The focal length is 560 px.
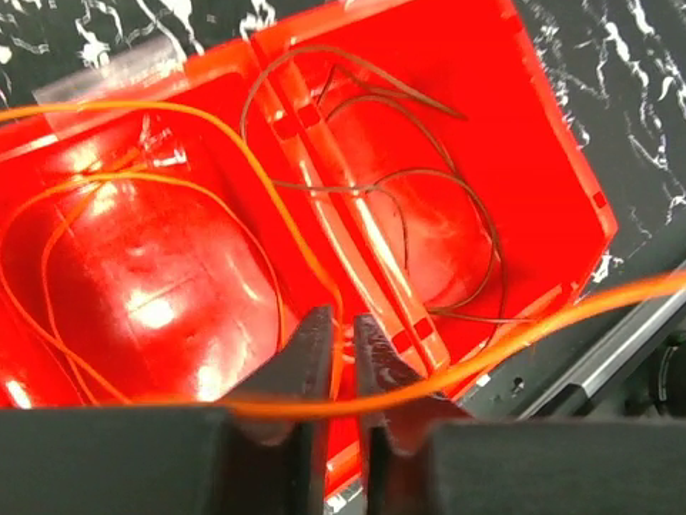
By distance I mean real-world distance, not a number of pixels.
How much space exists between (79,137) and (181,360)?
11.2 cm

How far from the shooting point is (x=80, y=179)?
222 millimetres

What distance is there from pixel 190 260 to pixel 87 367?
0.202 feet

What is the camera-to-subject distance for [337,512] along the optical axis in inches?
10.90

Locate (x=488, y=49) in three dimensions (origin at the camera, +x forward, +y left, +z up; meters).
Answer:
(0.254, -0.067, 0.096)

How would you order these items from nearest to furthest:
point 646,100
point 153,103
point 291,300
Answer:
1. point 153,103
2. point 291,300
3. point 646,100

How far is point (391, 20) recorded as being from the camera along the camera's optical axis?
8.93 inches

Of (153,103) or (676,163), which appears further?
(676,163)

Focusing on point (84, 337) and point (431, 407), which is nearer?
point (431, 407)

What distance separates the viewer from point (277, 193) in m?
0.206

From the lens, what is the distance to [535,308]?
279 millimetres

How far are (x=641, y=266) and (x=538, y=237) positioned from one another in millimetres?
134

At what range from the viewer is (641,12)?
0.395m

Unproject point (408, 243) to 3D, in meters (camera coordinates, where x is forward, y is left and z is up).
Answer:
(0.298, -0.035, 0.008)

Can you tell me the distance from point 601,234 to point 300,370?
20.5 cm

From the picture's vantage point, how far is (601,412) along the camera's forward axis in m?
0.337

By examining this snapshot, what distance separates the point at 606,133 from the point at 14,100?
34.5 centimetres

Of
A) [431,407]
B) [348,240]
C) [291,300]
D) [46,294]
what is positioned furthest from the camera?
[291,300]

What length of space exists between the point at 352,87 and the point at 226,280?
12.0 cm

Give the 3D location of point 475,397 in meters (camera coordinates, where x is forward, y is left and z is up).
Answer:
(0.313, -0.075, -0.079)

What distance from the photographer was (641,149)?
0.382 meters

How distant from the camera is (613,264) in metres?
0.363

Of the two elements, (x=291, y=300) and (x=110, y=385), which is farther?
(x=291, y=300)
